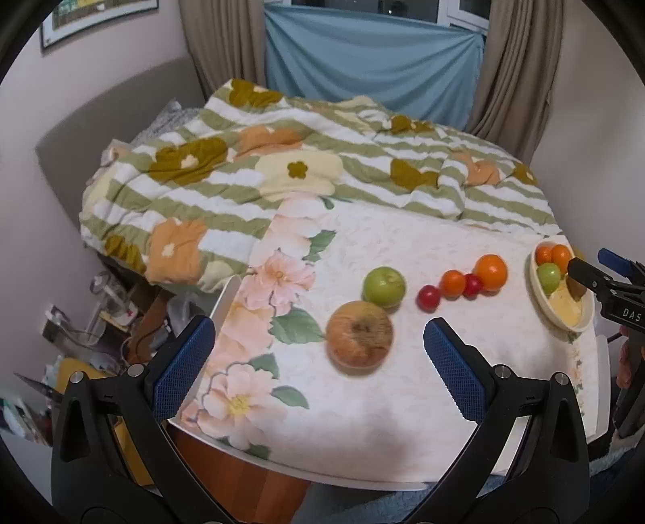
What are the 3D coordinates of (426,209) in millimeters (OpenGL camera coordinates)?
(280, 97, -613)

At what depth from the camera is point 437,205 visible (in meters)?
0.621

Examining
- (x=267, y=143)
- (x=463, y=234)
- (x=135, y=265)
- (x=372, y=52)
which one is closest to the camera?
(x=463, y=234)

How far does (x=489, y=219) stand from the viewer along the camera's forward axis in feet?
2.215

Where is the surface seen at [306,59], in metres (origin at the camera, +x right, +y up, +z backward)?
(-0.091, 1.145, -1.200)

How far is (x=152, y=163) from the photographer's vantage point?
2.312ft

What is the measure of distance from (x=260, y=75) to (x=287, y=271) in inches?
54.79

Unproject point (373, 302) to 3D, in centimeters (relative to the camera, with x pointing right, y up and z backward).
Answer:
(6.1, -6.5, -28.2)

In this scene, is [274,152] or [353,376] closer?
[353,376]

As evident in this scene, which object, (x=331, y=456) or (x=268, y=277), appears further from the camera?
(x=268, y=277)

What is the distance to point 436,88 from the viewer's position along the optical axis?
1.168m

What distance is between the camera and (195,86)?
1.176m

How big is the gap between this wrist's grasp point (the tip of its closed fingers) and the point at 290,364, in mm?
165

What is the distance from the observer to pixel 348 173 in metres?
0.770

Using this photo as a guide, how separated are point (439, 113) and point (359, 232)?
140.2 centimetres

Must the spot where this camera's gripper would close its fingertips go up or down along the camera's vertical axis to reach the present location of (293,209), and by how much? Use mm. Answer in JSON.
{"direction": "up", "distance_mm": 98}

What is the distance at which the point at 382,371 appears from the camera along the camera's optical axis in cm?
25.2

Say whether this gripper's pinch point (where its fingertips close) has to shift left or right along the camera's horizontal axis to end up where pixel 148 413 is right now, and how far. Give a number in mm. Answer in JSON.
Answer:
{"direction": "left", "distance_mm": 47}

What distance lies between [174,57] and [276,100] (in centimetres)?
84.0

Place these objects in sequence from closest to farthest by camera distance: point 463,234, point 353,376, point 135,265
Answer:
point 353,376 < point 463,234 < point 135,265

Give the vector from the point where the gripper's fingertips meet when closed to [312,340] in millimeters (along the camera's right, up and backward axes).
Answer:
(-10, -75, -147)

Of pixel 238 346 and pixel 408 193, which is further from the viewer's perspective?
pixel 408 193

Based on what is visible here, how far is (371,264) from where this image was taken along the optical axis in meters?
0.348

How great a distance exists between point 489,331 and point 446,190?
1.613ft

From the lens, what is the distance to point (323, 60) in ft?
3.917

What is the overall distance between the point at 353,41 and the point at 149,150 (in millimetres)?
1224

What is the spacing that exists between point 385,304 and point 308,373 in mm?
119
